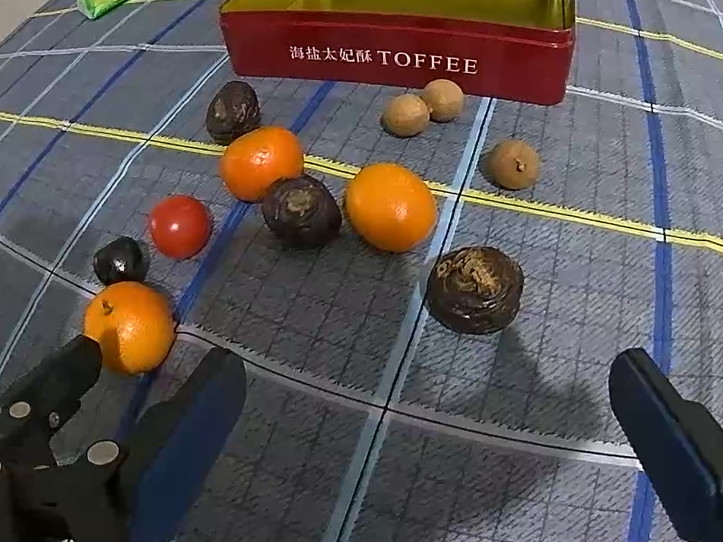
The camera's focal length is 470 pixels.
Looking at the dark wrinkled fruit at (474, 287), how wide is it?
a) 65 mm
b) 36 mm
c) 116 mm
b

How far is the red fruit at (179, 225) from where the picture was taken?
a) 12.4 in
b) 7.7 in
b

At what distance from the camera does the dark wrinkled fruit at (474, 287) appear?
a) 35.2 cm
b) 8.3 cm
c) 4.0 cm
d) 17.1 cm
d

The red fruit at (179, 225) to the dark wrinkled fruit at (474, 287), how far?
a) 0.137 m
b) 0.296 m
a

